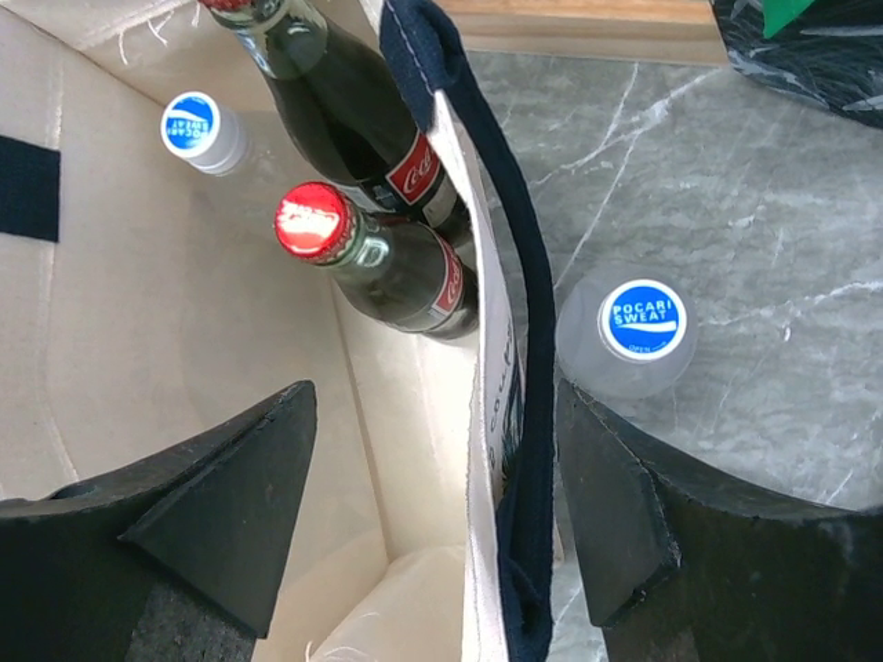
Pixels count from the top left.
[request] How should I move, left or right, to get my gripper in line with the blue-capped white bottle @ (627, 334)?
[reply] right
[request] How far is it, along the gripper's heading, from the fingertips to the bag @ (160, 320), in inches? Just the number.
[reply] 3.8
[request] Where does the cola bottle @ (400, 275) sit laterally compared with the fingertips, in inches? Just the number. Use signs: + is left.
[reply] 0.7
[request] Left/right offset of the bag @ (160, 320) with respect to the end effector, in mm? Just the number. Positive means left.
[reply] 145
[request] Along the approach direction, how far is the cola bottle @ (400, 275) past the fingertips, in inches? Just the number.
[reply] 3.5
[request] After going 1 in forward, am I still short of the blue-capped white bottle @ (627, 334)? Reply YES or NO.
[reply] YES
